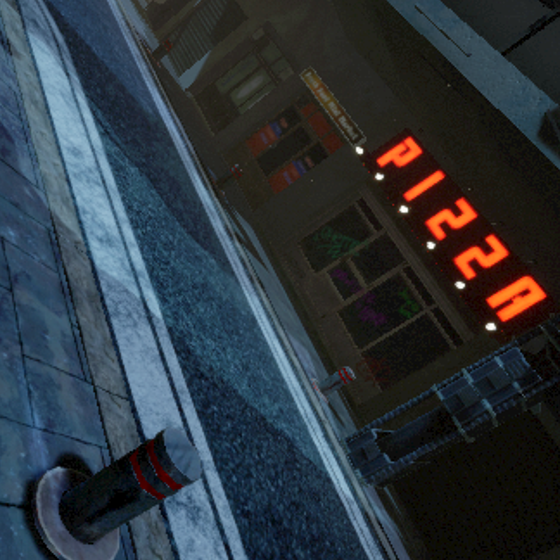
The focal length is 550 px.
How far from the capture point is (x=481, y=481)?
845cm

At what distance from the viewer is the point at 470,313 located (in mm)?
9906

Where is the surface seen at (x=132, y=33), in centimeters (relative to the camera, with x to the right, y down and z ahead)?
(-351, -562, 1419)

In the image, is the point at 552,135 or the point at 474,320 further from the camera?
the point at 474,320

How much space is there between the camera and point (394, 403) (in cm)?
958

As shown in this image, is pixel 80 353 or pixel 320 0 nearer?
pixel 80 353

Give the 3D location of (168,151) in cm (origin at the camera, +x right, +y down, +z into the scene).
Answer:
(-178, -195, 919)

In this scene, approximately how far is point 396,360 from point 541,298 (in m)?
2.65

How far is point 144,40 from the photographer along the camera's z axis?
49.2 ft

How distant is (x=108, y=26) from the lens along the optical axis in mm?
11290

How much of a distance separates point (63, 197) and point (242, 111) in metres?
12.1

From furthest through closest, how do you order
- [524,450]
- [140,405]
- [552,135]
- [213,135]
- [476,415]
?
[213,135]
[524,450]
[552,135]
[476,415]
[140,405]

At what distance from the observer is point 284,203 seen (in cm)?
1298

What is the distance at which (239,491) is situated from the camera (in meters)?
3.71

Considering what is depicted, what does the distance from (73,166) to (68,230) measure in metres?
1.24

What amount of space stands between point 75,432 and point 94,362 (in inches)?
23.8

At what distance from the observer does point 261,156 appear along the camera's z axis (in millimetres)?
14277

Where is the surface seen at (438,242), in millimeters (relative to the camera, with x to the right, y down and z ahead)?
(2749, -566, 10068)

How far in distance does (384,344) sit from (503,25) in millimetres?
5287

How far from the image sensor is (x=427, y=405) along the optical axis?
367 inches

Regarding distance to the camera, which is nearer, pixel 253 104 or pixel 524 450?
pixel 524 450

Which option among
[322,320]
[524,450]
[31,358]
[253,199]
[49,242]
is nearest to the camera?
[31,358]

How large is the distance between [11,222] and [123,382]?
3.75ft
